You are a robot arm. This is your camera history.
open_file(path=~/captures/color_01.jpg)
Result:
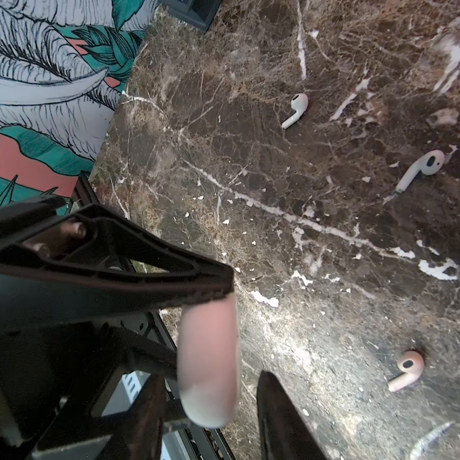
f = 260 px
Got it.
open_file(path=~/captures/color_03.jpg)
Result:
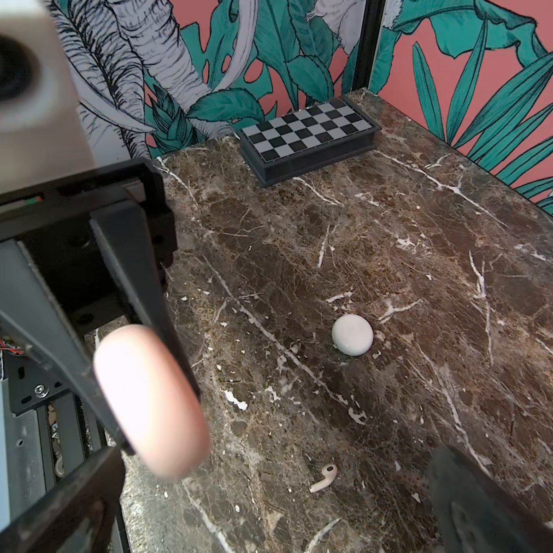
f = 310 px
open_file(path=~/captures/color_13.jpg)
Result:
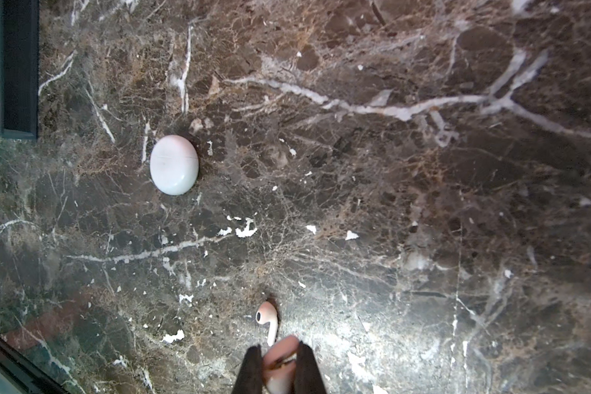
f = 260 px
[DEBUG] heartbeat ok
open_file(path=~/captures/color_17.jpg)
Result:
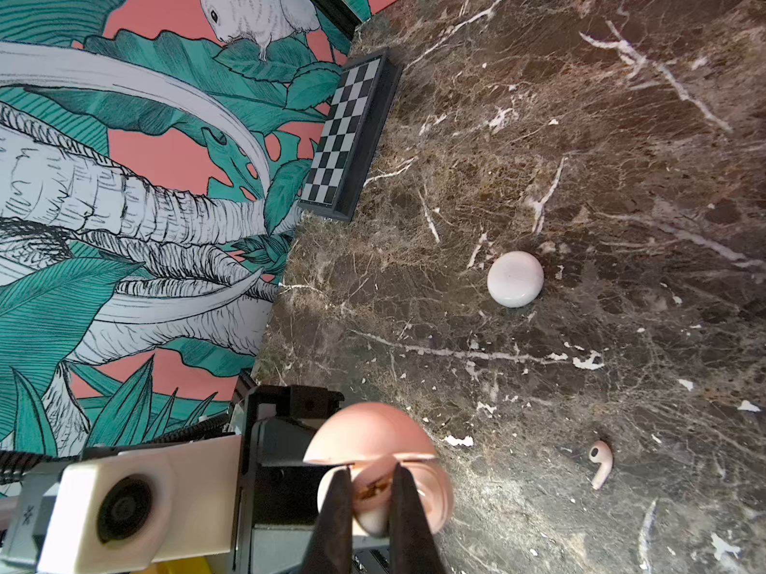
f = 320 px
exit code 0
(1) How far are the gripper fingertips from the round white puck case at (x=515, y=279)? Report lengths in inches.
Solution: About 10.0 inches
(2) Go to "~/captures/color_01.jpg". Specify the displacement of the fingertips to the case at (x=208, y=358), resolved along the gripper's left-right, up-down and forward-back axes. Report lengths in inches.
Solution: 0.0 inches to the right, 0.7 inches up and 0.1 inches back
